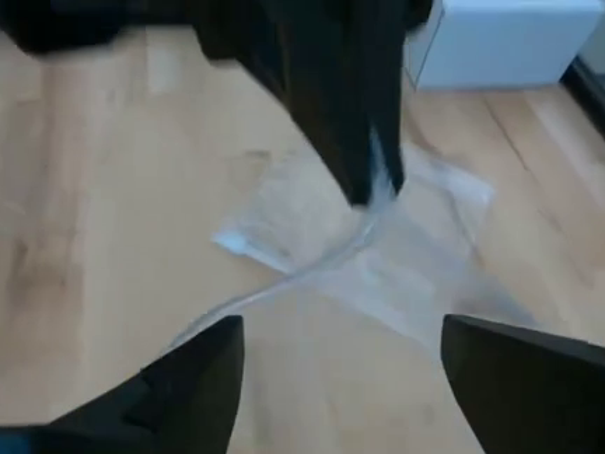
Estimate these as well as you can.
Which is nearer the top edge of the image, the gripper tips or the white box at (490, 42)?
the white box at (490, 42)
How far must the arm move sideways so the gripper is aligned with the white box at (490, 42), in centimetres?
15.7 to the right
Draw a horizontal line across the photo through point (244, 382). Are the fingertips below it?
no
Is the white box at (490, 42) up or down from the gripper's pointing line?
up
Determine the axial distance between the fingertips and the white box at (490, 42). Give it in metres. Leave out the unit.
0.341
